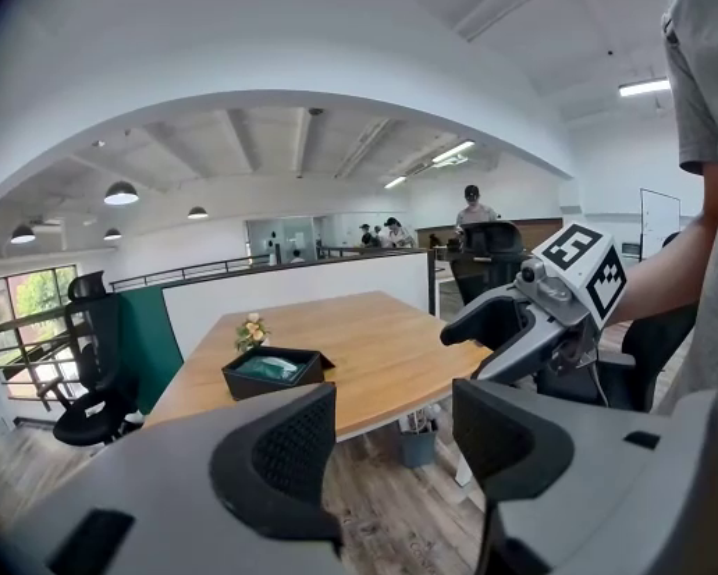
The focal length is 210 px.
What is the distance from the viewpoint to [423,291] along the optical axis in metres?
1.60

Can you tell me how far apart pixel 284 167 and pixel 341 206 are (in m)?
2.09

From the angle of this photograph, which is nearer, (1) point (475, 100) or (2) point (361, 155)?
(1) point (475, 100)

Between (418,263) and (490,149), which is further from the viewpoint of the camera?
(490,149)

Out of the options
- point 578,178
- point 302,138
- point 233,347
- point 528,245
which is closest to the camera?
point 233,347

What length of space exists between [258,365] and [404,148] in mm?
5624

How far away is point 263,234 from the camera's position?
19.349ft

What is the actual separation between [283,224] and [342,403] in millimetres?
6289

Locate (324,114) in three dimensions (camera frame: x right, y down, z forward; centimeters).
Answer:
(-74.5, -322.9, 327.8)

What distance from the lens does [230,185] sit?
5360mm

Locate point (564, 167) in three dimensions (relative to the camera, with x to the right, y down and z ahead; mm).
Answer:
(3200, -1904, 2083)

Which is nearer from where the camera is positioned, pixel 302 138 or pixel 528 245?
pixel 528 245

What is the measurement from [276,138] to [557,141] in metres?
5.64

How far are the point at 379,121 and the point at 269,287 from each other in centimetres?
396.3

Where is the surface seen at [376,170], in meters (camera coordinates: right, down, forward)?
(0.475, -3.703, 6.074)

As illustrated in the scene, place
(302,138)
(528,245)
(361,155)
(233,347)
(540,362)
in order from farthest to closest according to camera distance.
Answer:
(361,155), (302,138), (528,245), (233,347), (540,362)

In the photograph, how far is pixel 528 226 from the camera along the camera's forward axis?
10.902 ft

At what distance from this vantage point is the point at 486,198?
4239 mm

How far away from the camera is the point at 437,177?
546.0cm

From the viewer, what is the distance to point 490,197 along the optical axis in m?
4.13

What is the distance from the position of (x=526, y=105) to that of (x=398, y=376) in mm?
3549

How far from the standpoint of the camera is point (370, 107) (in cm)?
133.2

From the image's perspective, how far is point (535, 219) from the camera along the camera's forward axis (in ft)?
10.51
